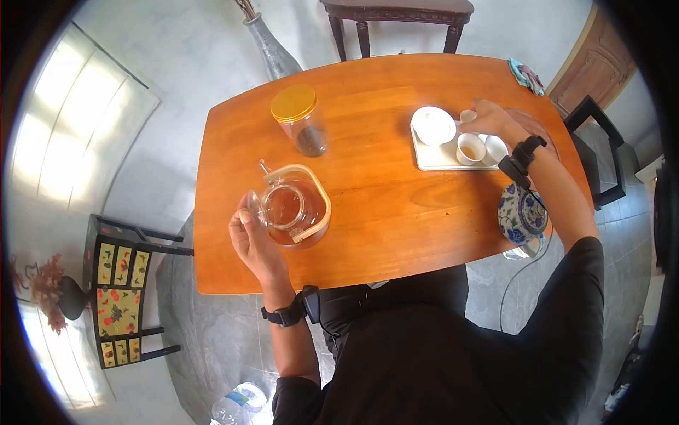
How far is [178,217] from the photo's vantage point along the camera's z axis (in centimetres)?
132.5

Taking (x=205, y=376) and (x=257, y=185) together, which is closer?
(x=257, y=185)

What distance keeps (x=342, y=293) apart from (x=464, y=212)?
396 mm

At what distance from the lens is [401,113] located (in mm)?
460

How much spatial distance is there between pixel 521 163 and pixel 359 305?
0.499m

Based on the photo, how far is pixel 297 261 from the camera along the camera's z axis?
1.404ft

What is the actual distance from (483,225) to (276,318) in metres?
0.434

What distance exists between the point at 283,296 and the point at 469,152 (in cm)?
45.5

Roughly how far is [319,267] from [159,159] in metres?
1.226

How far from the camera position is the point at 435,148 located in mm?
417

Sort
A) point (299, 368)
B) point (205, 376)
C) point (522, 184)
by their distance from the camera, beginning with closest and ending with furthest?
point (522, 184), point (299, 368), point (205, 376)

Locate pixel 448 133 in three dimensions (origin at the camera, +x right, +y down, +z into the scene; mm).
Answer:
(216, -170, 377)

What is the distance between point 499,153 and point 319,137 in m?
0.410

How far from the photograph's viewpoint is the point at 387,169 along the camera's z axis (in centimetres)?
43.6

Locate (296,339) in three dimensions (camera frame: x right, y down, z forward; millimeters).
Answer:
(-79, 213, 331)

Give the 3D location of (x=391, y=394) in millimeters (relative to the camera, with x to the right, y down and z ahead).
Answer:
(66, 236, 215)

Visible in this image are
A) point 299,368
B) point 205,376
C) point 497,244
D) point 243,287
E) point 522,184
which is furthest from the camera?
point 205,376

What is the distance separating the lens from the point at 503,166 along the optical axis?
300 millimetres

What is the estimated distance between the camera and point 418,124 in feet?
1.263

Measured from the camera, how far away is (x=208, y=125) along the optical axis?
0.558 m

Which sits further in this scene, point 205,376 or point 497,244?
point 205,376

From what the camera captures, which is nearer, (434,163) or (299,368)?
(299,368)

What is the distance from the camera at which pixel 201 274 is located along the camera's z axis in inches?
18.15
